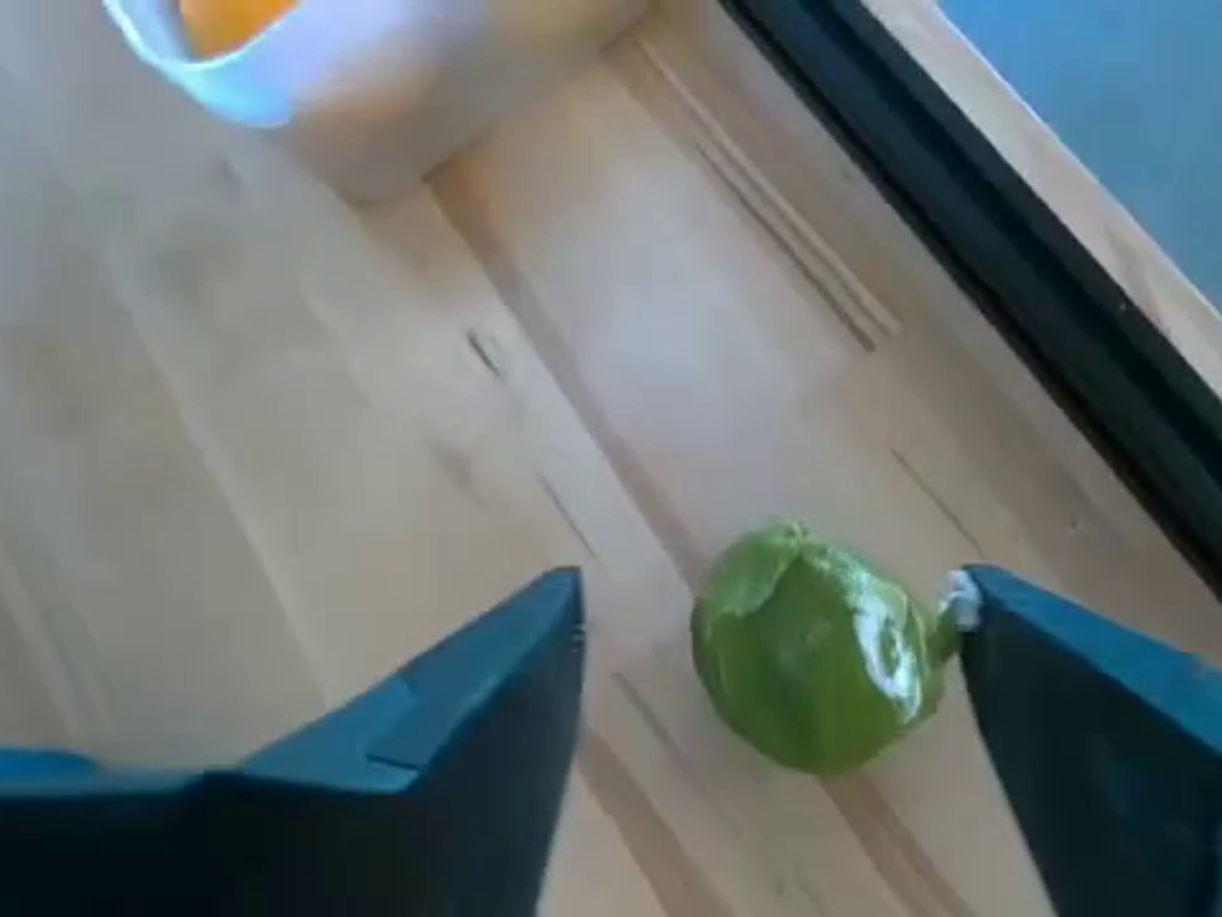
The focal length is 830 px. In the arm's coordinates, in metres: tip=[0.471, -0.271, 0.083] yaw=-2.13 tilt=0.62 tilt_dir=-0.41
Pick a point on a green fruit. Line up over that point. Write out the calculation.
Green fruit: at (815, 645)
Where the gripper would land: (793, 619)
Offset right in the picture ≈ 0.004 m
Offset up in the picture ≈ -0.005 m
Picture right, in the arm's axes = (cos(yaw), sin(yaw)) = (cos(-2.13), sin(-2.13)) = (-0.531, -0.848)
Picture up, in the arm's axes = (-sin(yaw), cos(yaw)) = (0.848, -0.531)
Move = offset right * picture right + offset up * picture up = 0.004 * (-0.531, -0.848) + (-0.005) * (0.848, -0.531) = (-0.006, -0.001) m
Target = tip + move = (0.471, -0.271) + (-0.006, -0.001) = (0.465, -0.272) m
Length of the move = sqrt((-0.006)^2 + (-0.001)^2) = 0.006 m
Already lined up (within 0.02 m)? 0.006 < 0.02, so yes
